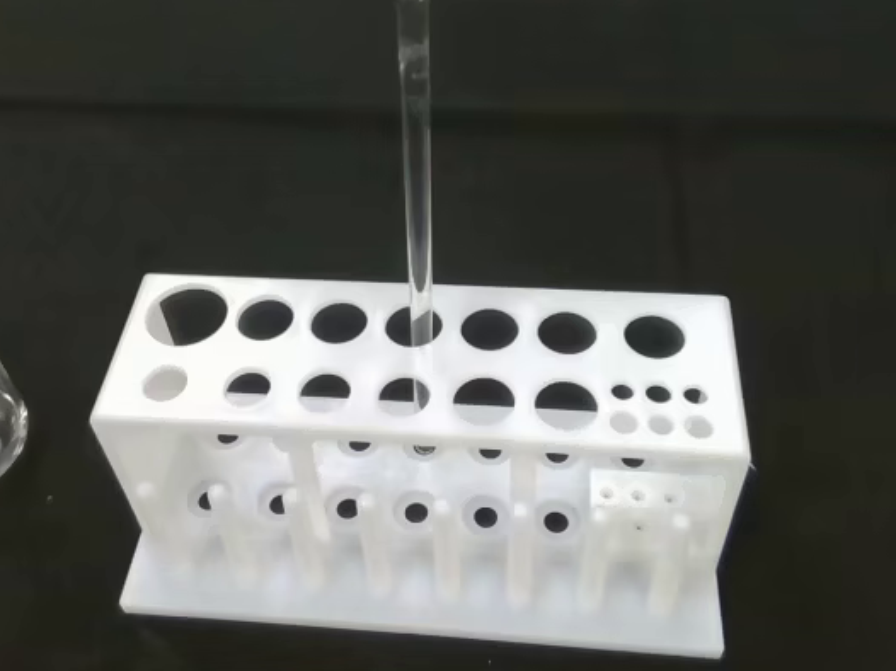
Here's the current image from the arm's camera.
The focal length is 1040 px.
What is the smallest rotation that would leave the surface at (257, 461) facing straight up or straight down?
7°
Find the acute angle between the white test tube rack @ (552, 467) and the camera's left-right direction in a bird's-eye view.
5°
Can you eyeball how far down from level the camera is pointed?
51°
